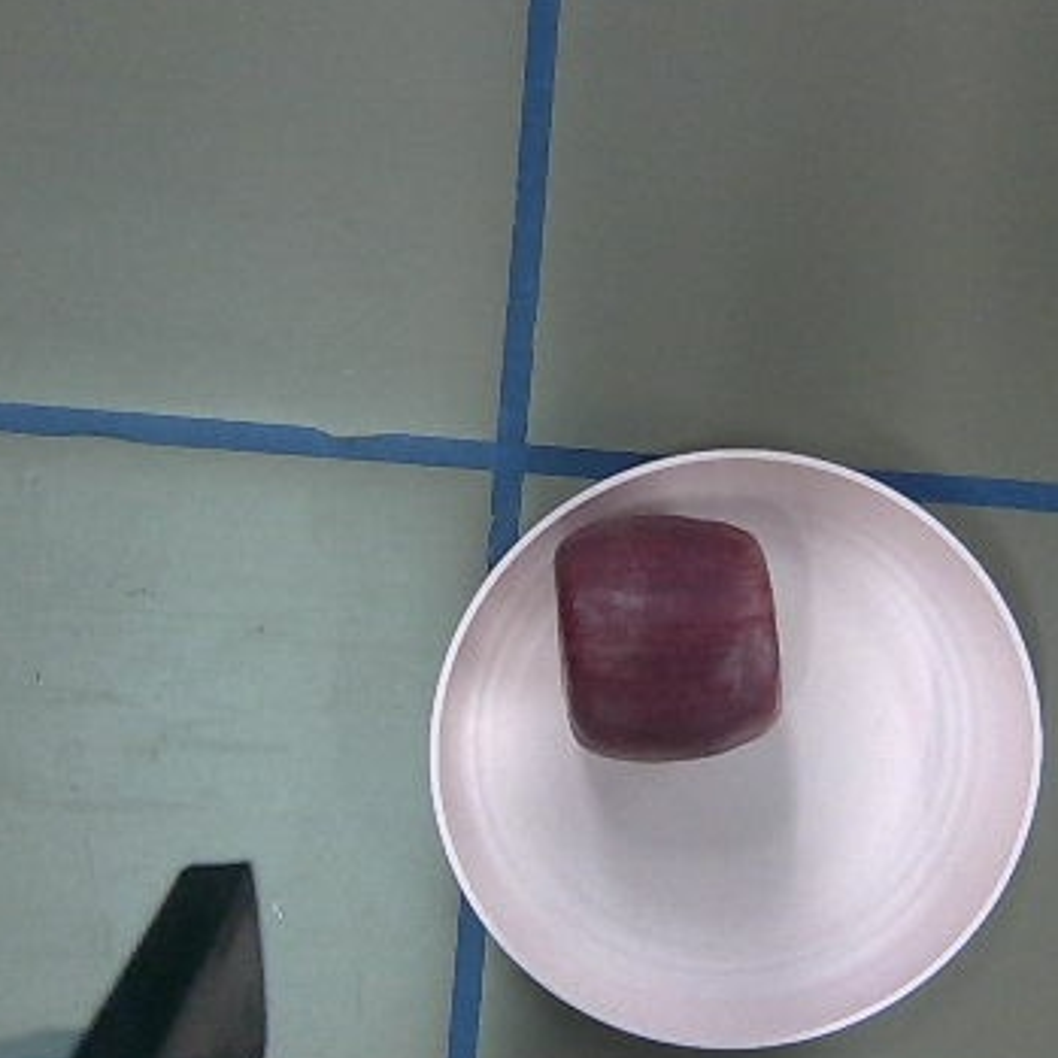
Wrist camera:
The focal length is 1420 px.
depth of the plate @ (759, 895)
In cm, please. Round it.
It's roughly 48 cm from the lens.

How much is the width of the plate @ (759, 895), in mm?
Best guess: 194 mm.

